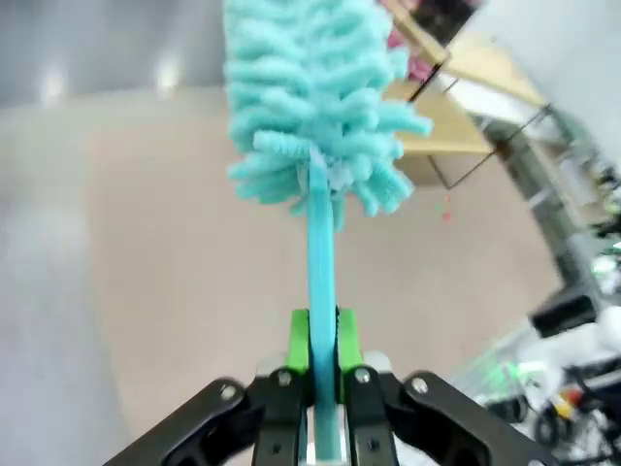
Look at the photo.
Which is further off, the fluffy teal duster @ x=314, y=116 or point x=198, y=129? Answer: Point x=198, y=129 is the farther one.
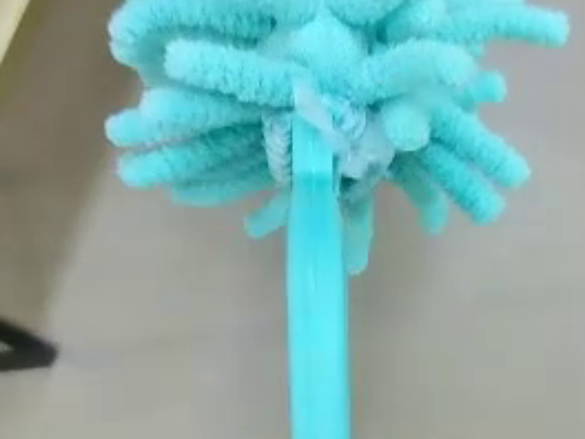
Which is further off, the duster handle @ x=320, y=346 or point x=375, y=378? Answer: Point x=375, y=378 is the farther one.
